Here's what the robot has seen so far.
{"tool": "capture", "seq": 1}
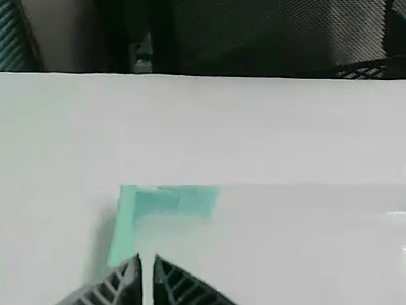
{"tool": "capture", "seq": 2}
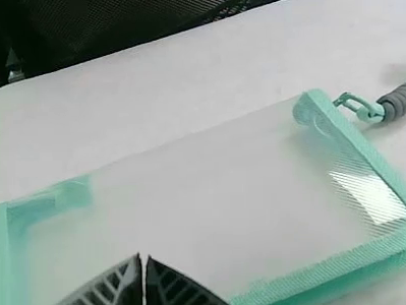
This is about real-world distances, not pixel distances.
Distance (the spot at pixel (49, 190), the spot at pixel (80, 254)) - 72 mm
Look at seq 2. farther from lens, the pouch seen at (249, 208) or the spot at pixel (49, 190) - The spot at pixel (49, 190)
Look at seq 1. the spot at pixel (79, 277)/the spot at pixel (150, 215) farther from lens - The spot at pixel (150, 215)
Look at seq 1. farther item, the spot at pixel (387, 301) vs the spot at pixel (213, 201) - The spot at pixel (213, 201)
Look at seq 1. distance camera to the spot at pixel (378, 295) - 259 mm
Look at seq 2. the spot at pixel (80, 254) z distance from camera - 287 mm
